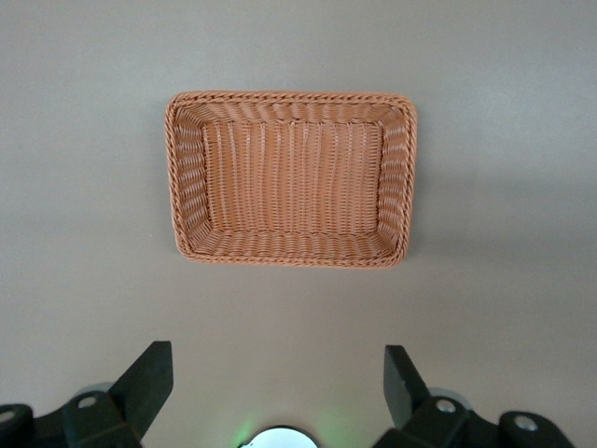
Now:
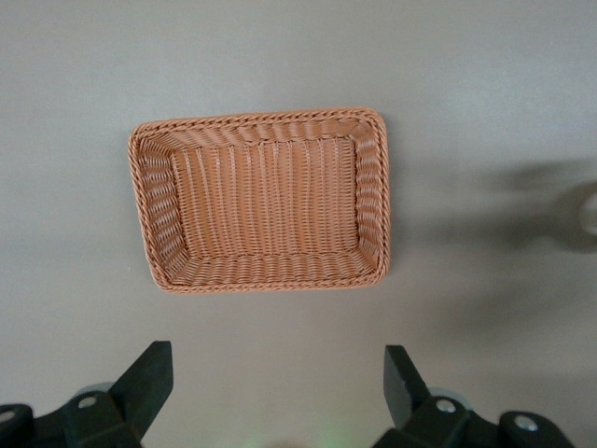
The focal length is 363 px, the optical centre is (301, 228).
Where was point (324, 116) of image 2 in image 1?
[358, 99]
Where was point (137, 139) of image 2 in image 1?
[175, 107]
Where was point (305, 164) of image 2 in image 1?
[333, 147]
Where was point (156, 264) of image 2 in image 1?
[181, 231]
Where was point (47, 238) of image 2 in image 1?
[72, 199]
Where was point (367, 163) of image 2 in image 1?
[394, 150]
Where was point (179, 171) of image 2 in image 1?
[210, 143]
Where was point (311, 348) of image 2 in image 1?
[320, 327]
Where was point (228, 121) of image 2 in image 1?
[265, 97]
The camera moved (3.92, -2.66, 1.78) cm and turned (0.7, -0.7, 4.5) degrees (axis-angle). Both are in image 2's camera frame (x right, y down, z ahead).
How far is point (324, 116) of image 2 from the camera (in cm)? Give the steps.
In image 1: (358, 99)
Lens distortion: small
With the camera's turn undone = (358, 99) rotated by (-0.7, 0.7, -4.5) degrees = (352, 100)
Shift in x = 352 − 324 = 28 px
Pixels from centre = 352 − 301 = 51 px
Depth = (focal length × move right − pixels from centre × move ahead) / shift = (363 × 3.92 − 51 × 1.78) / 28 = (1422.96 − 90.78) / 28 = 1332.18 / 28 = 47.6 cm
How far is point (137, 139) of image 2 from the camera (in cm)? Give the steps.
In image 1: (175, 107)
Lens distortion: small
With the camera's turn undone = (175, 107) rotated by (-0.7, 0.7, -4.5) degrees = (172, 122)
Shift in x = 172 − 137 = 35 px
Pixels from centre = 172 − 301 = -129 px
Depth = (focal length × move right − pixels from centre × move ahead) / shift = (363 × 3.92 − (-129) × 1.78) / 35 = (1422.96 − (-229.62)) / 35 = 1652.58 / 35 = 47.2 cm
